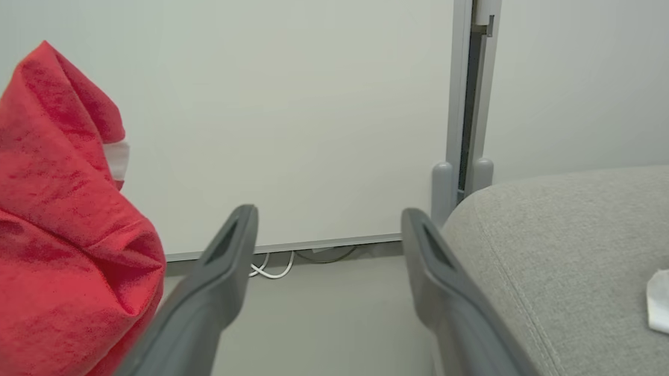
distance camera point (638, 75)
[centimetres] ~65.3 cm
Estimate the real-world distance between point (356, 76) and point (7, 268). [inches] ~22.6 in
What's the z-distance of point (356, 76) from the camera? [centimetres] ~65.2 cm
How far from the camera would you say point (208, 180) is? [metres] ~0.741 m
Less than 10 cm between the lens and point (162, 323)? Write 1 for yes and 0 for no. 1
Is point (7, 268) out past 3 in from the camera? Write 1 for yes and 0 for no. 1
